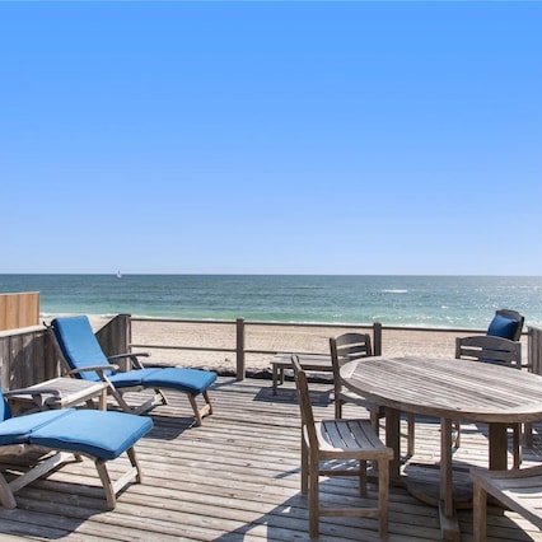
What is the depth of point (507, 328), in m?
4.043
